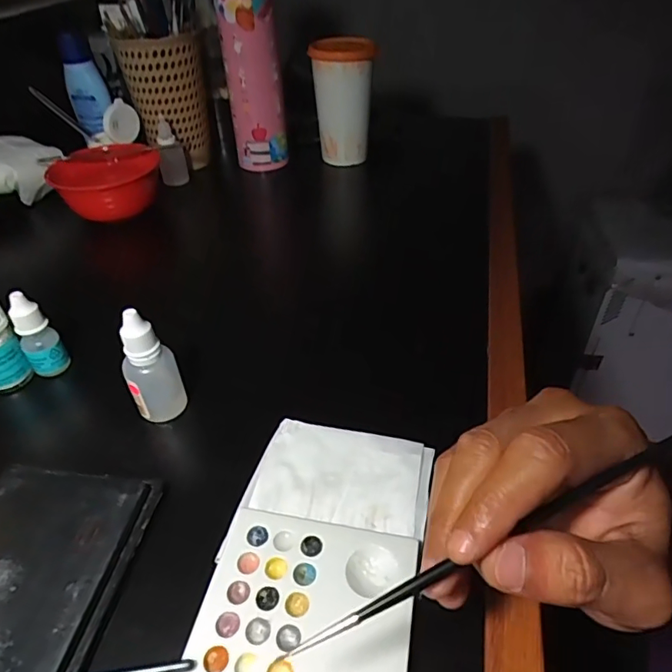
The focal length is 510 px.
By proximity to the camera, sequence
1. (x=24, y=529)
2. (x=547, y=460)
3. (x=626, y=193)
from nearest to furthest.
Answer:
(x=547, y=460) → (x=24, y=529) → (x=626, y=193)

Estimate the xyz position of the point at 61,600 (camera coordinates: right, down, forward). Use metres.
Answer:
(-0.124, 0.120, 0.233)

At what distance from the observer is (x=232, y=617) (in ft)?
0.747

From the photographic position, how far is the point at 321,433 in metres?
0.312

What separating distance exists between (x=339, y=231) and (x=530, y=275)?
0.741m

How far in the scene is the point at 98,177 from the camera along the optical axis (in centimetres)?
53.7

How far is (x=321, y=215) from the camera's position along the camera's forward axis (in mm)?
683

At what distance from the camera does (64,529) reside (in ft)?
0.851

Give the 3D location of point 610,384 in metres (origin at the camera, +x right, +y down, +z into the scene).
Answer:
(0.591, 0.103, 1.107)

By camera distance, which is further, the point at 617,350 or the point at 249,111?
the point at 617,350

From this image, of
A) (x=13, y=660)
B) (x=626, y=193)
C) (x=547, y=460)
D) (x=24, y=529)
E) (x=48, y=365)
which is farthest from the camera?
(x=626, y=193)

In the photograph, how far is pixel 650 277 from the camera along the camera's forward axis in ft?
3.095

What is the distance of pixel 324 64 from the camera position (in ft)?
1.725

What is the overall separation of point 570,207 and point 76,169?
97.9 centimetres

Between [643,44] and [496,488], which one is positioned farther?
[643,44]

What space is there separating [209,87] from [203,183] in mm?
113

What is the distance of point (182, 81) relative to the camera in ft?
1.802

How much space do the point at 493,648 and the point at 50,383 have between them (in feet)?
1.064

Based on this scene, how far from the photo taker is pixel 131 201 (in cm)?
51.9

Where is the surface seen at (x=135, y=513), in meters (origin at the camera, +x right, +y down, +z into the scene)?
(-0.104, 0.093, 0.268)

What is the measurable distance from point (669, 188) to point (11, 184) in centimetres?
108.9

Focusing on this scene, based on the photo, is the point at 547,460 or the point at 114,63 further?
the point at 114,63
